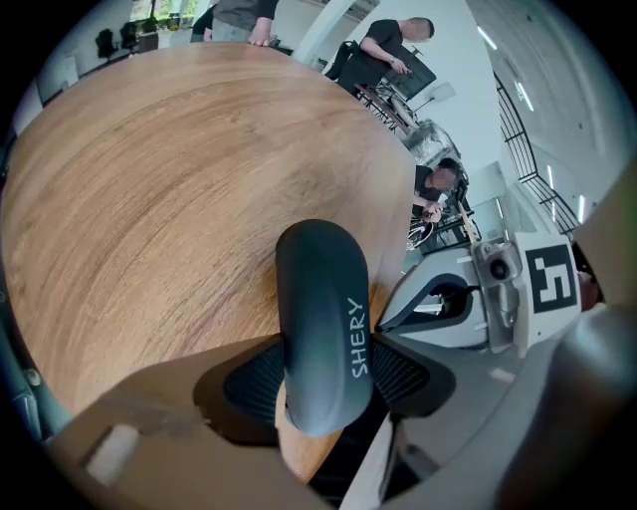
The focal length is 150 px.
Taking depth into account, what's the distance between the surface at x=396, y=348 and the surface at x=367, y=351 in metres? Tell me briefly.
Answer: About 0.018 metres apart.
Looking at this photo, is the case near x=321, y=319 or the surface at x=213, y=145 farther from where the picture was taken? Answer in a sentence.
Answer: The surface at x=213, y=145 is the more distant one.
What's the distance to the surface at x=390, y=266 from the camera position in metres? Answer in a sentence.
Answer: I'd say 0.217 metres.
